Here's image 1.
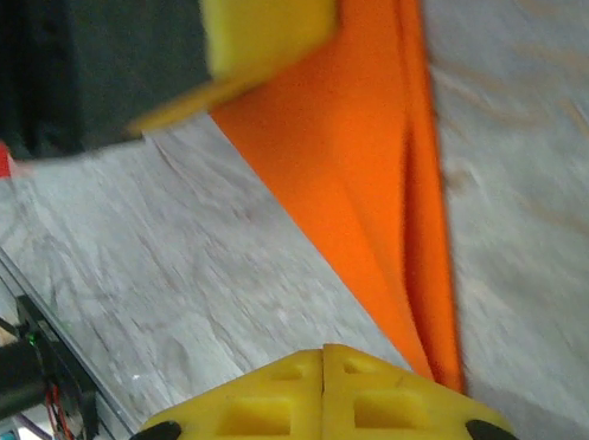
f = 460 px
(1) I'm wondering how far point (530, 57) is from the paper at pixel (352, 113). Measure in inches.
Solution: 1.8 inches
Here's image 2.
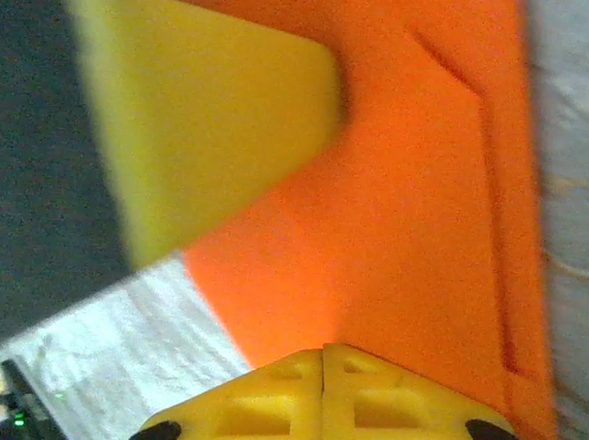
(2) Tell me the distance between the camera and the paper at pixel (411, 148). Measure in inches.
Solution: 2.7 inches
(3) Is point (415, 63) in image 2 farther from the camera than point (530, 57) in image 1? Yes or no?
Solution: no
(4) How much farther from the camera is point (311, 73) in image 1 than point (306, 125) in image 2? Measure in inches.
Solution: 2.4 inches
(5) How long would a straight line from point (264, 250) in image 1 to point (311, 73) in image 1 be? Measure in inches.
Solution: 2.6 inches
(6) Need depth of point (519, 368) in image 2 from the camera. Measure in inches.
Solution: 2.6 inches
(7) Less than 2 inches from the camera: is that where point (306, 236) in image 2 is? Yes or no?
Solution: no
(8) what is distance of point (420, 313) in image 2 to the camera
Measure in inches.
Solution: 3.0 inches
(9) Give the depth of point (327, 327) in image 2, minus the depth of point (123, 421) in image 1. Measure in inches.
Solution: -9.4 inches
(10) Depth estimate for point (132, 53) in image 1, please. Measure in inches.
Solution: 4.0 inches
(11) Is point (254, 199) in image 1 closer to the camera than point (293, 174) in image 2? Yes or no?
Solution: no
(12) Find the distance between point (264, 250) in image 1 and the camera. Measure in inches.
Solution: 6.6 inches
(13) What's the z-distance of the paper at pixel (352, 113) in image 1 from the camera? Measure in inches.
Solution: 4.8 inches
